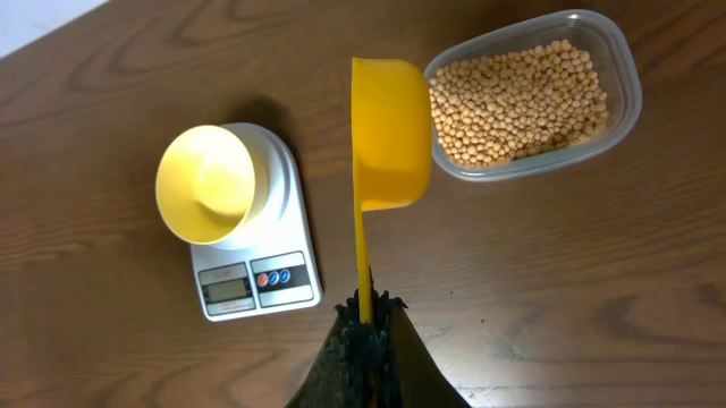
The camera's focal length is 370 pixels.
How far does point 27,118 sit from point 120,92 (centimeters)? about 19.4 cm
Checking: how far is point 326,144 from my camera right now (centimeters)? about 41.7 cm
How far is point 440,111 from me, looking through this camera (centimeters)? about 31.2 cm
